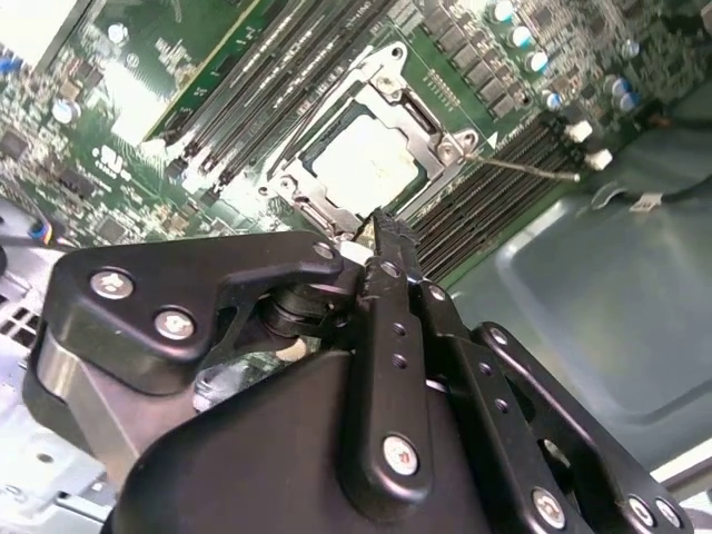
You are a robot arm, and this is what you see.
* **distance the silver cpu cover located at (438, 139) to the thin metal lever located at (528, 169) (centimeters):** 5.1
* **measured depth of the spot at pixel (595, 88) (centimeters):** 21.7
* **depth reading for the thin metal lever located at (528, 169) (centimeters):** 23.0
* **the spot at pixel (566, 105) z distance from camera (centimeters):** 20.4
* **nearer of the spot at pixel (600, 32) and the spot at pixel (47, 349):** spot at pixel (47, 349)
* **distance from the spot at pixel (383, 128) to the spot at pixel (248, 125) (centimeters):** 6.5
